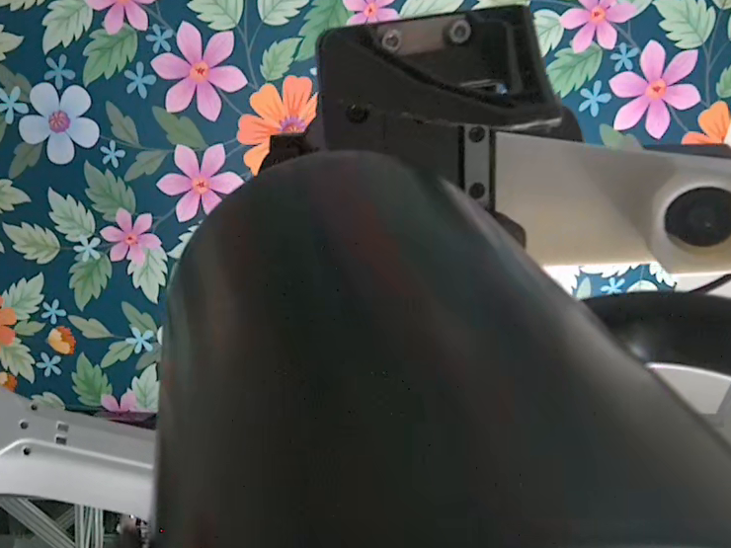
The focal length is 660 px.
Nearer to camera: point (x=169, y=47), or point (x=508, y=282)? -> point (x=508, y=282)
please estimate depth for point (x=40, y=428)
I need it in centimetres. -> roughly 46.0 cm
Camera distance of point (x=15, y=406), in centimetres? -> roughly 45.9 cm
Please tell me the depth of point (x=662, y=244) as seen from the camera. I need it in centimetres. -> roughly 26.6 cm
